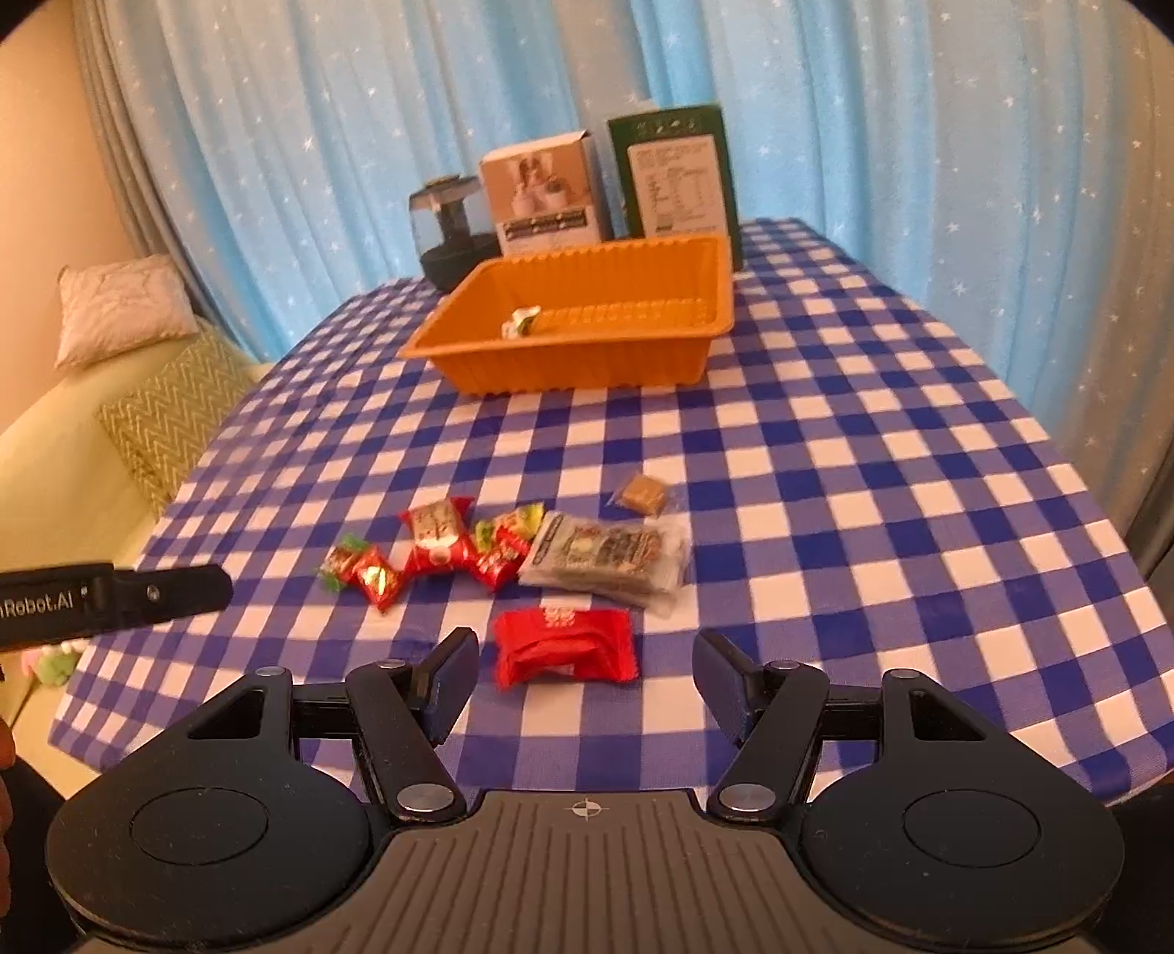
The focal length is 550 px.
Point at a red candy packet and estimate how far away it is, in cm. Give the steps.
Position in the image: (580, 643)
Endpoints: (497, 649), (631, 642)
Apparent size = √((631 - 497)² + (649 - 642)²) = 134 px
Actual size ≈ 6.3 cm
Distance = focal length × actual size / apparent size = 550 × 6.3 / 134 = 25.9 cm
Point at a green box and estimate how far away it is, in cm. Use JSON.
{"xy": [670, 153], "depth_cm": 49.9}
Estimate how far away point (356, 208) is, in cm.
100.9
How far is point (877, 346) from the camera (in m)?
0.422
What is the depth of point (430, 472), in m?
0.413
